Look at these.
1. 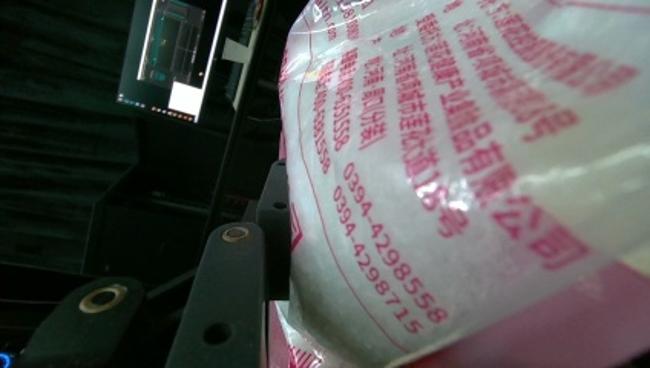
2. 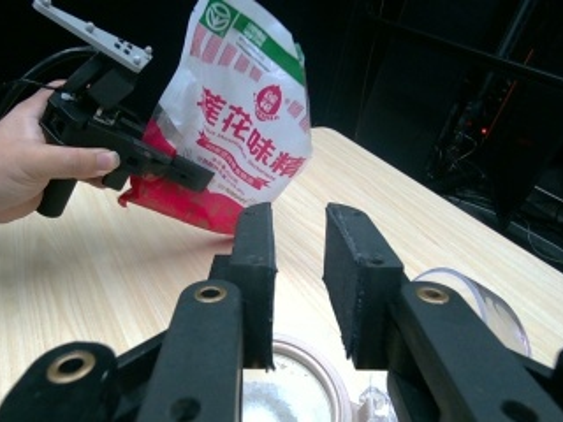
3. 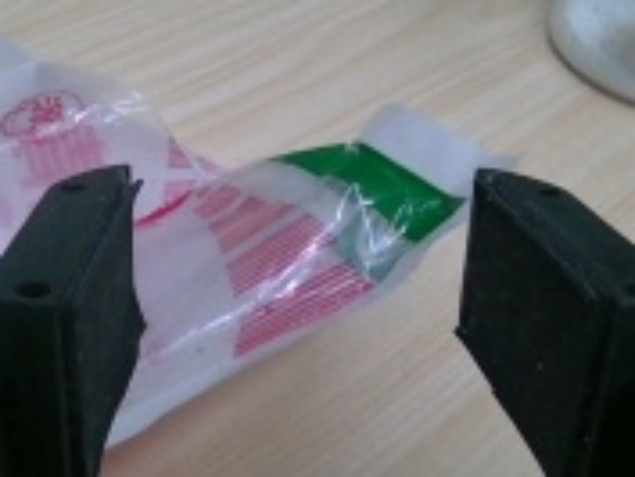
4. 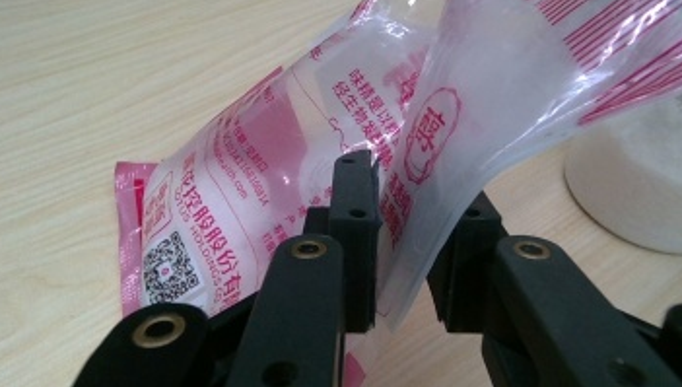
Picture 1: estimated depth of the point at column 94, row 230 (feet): 4.5
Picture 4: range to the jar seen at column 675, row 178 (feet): 0.5
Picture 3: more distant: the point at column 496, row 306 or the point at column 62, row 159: point at column 62, row 159
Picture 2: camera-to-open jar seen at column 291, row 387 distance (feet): 0.7
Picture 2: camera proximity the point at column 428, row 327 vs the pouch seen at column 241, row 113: point at column 428, row 327
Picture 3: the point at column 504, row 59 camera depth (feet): 1.0
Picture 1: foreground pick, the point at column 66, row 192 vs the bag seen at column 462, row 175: bag seen at column 462, row 175
